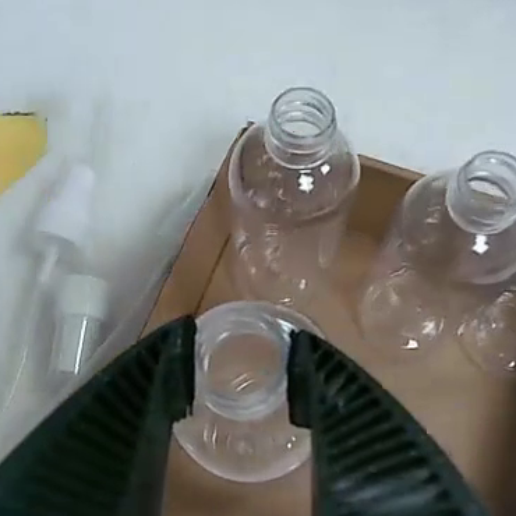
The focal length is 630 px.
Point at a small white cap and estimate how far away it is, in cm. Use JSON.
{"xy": [82, 292], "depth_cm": 27.7}
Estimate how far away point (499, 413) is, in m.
0.26
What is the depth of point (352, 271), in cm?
28.9
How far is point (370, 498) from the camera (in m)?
0.09
